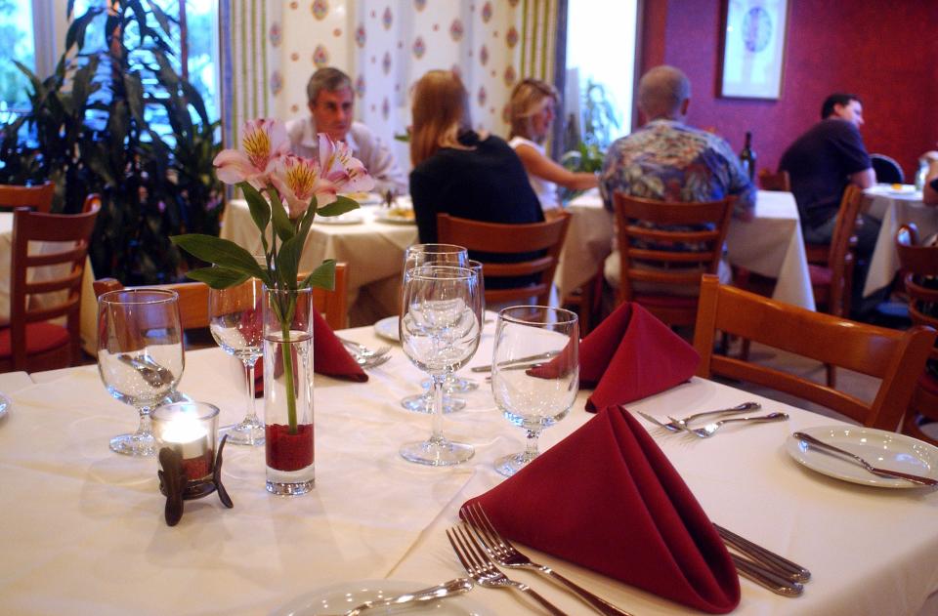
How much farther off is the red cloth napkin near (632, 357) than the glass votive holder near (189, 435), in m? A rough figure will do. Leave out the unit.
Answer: 0.3
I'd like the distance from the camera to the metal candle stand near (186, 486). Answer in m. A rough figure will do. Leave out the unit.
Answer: 1.2
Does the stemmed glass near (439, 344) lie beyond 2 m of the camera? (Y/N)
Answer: N
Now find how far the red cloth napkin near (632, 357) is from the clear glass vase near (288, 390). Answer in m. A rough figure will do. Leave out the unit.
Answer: 0.5
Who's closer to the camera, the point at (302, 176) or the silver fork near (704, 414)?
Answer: point at (302, 176)
